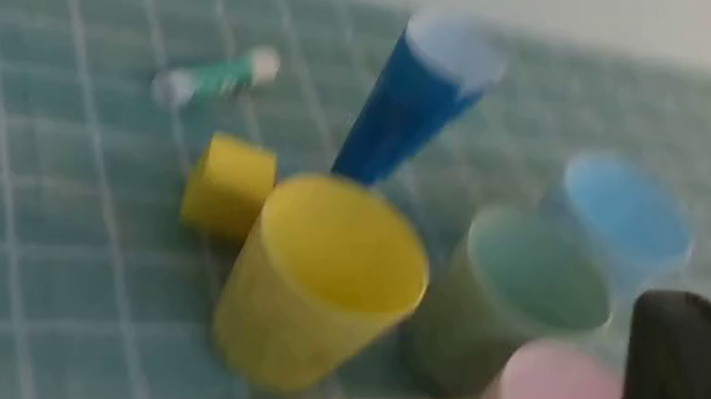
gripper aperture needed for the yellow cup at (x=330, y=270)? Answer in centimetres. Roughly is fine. 7
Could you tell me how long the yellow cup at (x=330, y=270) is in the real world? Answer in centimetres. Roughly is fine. 10
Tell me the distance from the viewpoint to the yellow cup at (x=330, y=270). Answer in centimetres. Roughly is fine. 49
